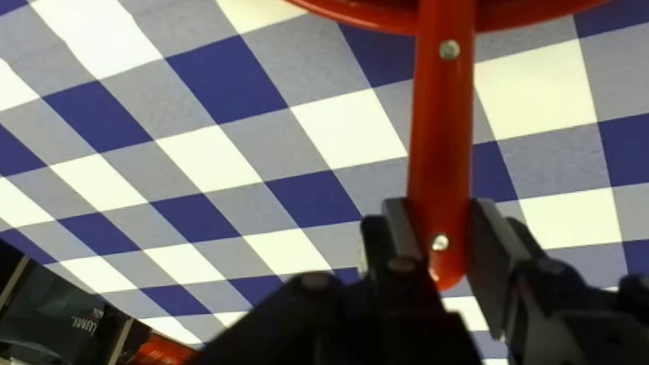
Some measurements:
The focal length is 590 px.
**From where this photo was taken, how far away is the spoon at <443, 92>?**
153 mm

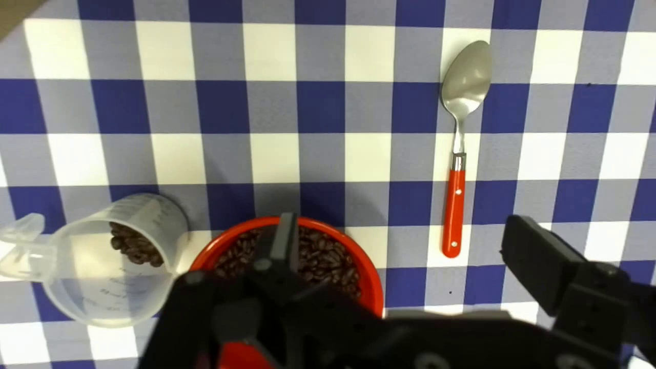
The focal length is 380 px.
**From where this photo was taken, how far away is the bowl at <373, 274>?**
317 mm

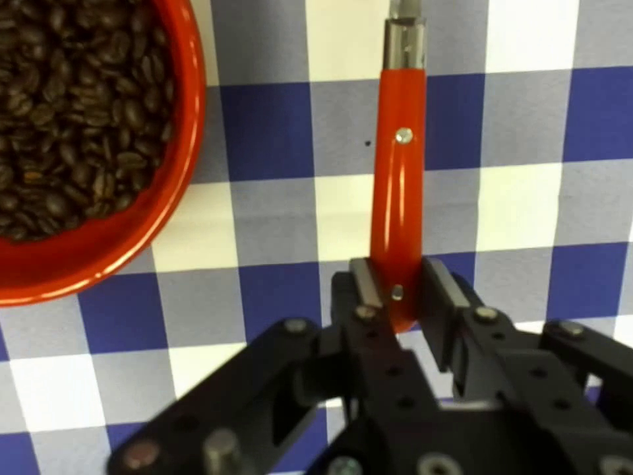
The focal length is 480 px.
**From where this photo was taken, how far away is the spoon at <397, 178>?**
154 mm

